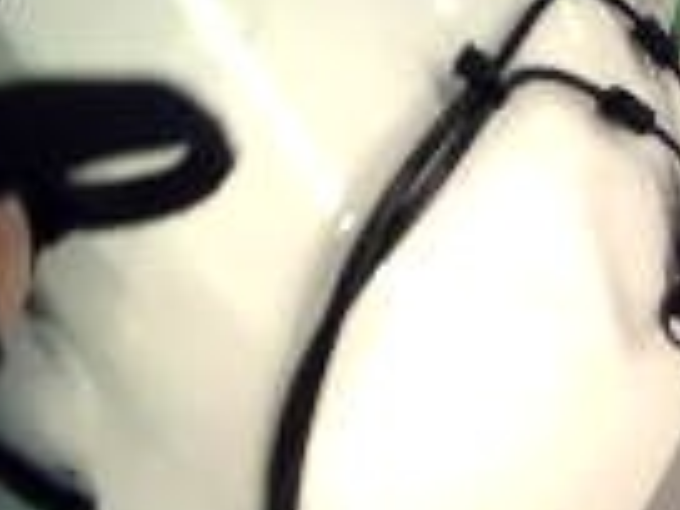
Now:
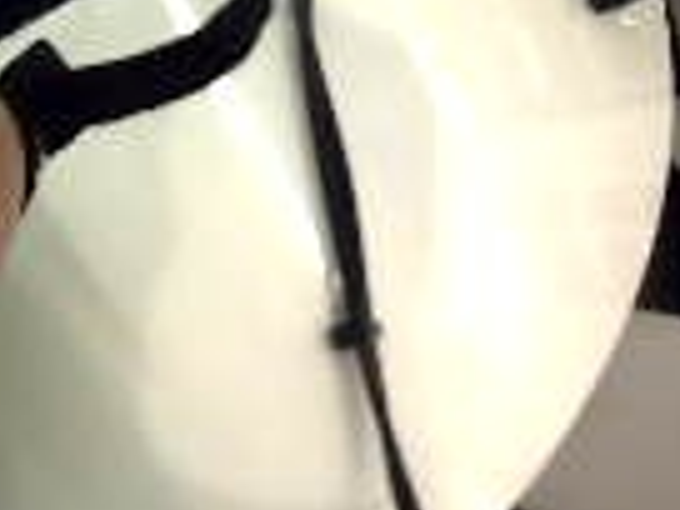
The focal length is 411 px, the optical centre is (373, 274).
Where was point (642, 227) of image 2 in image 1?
[651, 481]
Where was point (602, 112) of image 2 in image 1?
[634, 438]
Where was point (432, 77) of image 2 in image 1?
out of view
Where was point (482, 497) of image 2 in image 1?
out of view
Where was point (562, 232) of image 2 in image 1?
out of view
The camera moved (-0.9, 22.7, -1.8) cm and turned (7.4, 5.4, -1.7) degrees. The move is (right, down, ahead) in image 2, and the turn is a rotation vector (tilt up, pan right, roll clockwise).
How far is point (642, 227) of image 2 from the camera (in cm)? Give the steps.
In image 1: (651, 481)
Lens distortion: too large to triangulate
Depth by eye ≈ 25.2 cm
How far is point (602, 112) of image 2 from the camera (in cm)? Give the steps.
In image 1: (634, 438)
Lens distortion: too large to triangulate
Depth by eye ≈ 21.5 cm
